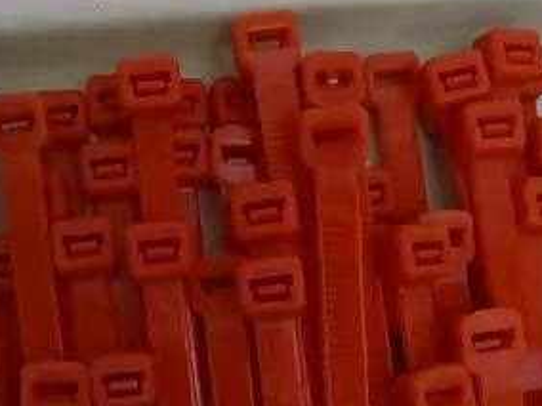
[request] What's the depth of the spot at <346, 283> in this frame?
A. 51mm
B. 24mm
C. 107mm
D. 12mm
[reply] C. 107mm
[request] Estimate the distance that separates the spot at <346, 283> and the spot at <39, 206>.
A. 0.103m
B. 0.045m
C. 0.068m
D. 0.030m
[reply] B. 0.045m
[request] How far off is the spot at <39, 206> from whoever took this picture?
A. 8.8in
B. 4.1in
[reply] B. 4.1in
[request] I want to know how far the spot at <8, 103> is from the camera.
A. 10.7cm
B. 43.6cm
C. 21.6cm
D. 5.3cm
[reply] A. 10.7cm
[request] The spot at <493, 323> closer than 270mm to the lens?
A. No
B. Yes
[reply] B. Yes
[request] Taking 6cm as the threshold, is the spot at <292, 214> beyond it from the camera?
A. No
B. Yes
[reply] B. Yes
